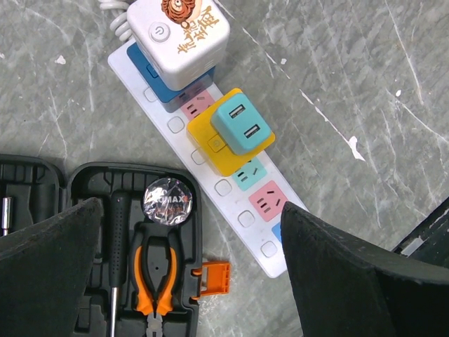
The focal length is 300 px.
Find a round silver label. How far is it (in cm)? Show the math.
Location: (168, 201)
Endpoints: (144, 194), (192, 208)
Size in the image = √((192 − 144)² + (208 − 194)²) = 50 px
Actual size ≈ 5.4 cm
Depth = focal length × actual size ÷ size in the image = 300 × 5.4 ÷ 50 = 32.4 cm
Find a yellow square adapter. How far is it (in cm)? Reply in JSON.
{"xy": [208, 140], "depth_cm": 26.6}
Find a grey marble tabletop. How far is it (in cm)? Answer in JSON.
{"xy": [362, 91], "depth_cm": 35.6}
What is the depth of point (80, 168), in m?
0.318
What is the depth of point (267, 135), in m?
0.223
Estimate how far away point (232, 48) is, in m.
0.353
